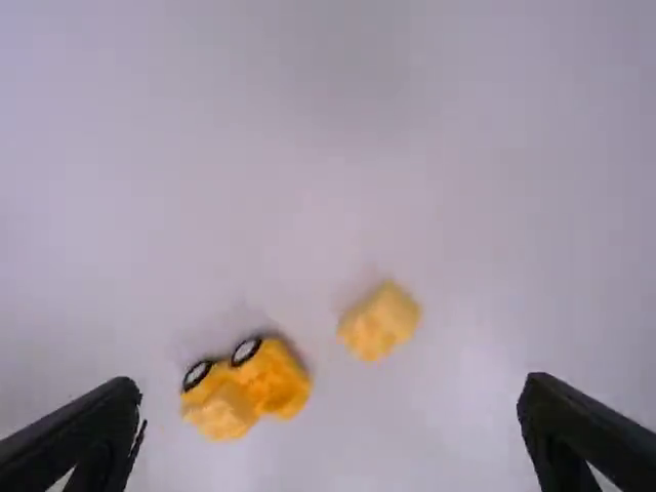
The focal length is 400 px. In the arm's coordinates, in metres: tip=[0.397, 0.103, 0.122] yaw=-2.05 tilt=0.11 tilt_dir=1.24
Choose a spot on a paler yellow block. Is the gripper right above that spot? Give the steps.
Paler yellow block: pixel (383, 322)
Going straight down, the gripper lands at: (362, 188)
Offset right in the image ~ 0.017 m
Offset up in the image ~ -0.084 m
Image right, in the arm's axes = (cos(yaw), sin(yaw)) = (cos(-2.05), sin(-2.05)) = (-0.461, -0.887)
Image up, in the arm's axes = (-sin(yaw), cos(yaw)) = (0.887, -0.461)
Move = offset right * image right + offset up * image up = 0.017 * (-0.461, -0.887) + (-0.084) * (0.887, -0.461) = (-0.082, 0.024) m
Target = tip + move = (0.397, 0.103) + (-0.082, 0.024) = (0.315, 0.127) m
Length of the move = sqrt((-0.082)**2 + 0.024**2) = 0.085 m
Lined up (within 0.02 m)? 0.085 >= 0.02, so no
